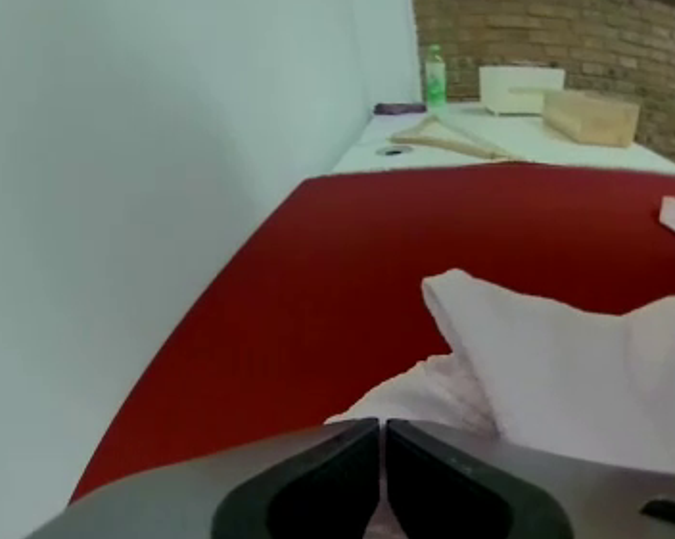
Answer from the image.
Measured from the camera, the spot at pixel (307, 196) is 36.8 cm away.
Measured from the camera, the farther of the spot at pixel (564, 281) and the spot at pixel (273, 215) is the spot at pixel (273, 215).
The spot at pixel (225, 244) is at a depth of 27.4 cm.
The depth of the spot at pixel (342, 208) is 32.0 cm.
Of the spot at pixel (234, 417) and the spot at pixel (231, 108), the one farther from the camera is the spot at pixel (231, 108).
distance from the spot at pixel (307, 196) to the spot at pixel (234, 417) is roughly 28.3 cm
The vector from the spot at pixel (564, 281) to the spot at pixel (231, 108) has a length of 33.8 cm.
